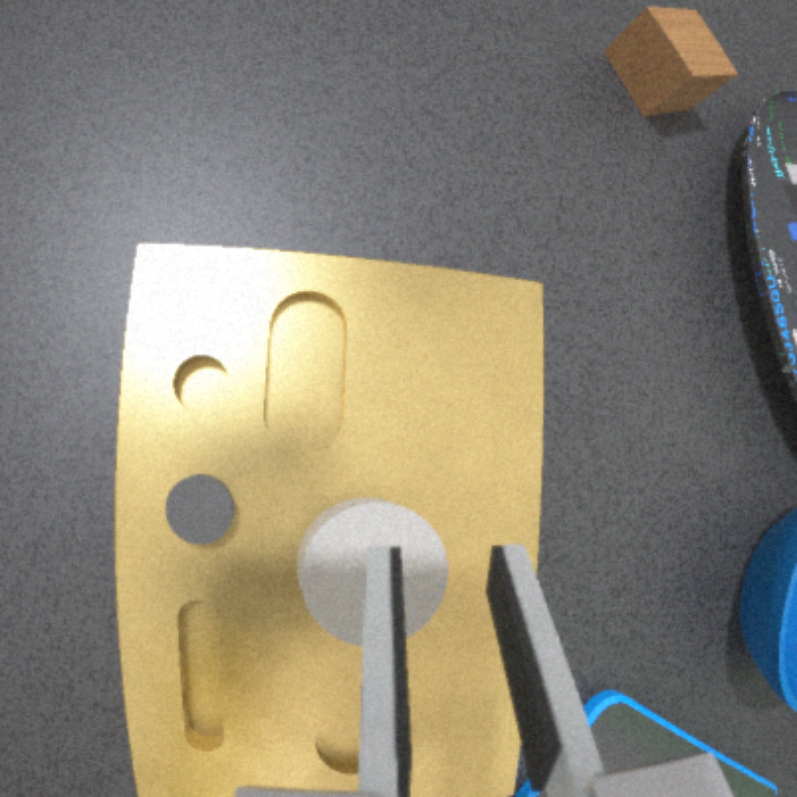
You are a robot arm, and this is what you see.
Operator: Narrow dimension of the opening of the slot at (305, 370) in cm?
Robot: 1.9
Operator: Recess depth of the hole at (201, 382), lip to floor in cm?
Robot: 0.8
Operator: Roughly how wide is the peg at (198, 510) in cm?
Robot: 1.6
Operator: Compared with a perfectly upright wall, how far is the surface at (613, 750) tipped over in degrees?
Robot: 90
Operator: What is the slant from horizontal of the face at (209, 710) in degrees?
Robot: 0
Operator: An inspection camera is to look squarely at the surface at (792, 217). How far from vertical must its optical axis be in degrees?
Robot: 0
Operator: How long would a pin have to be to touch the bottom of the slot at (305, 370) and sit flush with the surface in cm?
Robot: 0.5
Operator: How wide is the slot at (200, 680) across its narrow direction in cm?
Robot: 1.0
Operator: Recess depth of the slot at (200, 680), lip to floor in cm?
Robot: 0.8
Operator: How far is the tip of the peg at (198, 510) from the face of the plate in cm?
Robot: 0.7
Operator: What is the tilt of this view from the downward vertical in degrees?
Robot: 15
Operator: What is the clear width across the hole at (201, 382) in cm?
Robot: 1.4
